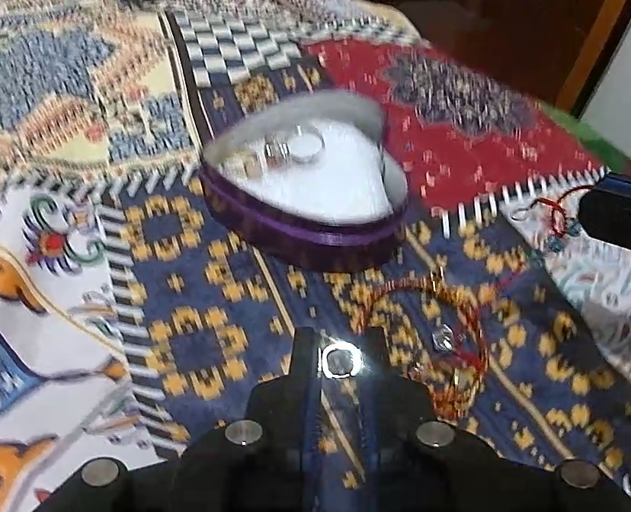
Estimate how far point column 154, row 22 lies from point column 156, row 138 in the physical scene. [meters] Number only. 0.136
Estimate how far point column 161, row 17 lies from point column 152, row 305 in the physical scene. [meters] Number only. 0.264
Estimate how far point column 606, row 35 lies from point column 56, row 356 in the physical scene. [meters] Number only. 1.232
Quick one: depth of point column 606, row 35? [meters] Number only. 0.889
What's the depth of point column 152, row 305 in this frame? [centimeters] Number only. 19.4
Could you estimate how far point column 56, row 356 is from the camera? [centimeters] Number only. 16.7
